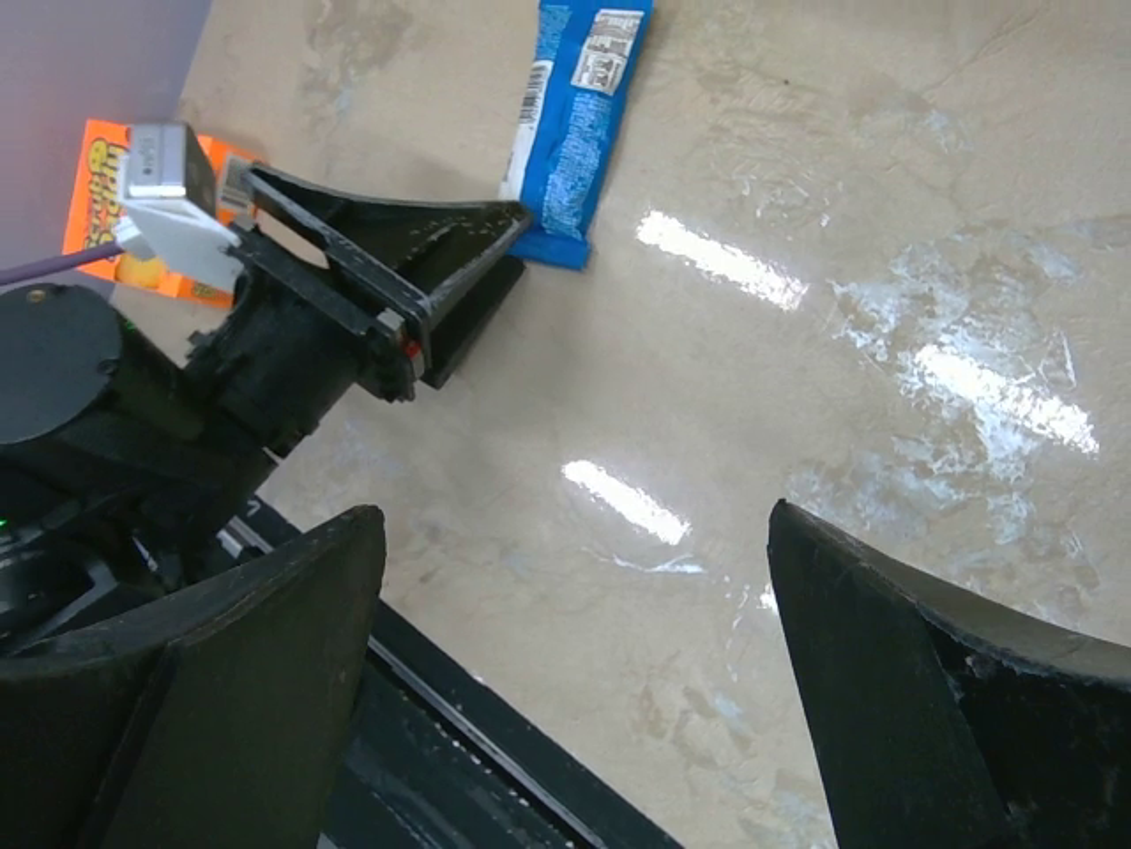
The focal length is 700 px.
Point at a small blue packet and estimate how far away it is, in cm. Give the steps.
Position in the image: (587, 53)
Edges: (519, 115), (616, 136)
Apparent size = sqrt((616 - 519)^2 + (136 - 115)^2) = 99 px
Actual size: about 5.2 cm
Depth = focal length * actual size / apparent size = 700 * 5.2 / 99 = 36.8 cm
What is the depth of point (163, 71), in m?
0.51
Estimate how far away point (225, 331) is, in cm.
27.5
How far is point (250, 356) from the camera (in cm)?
27.3
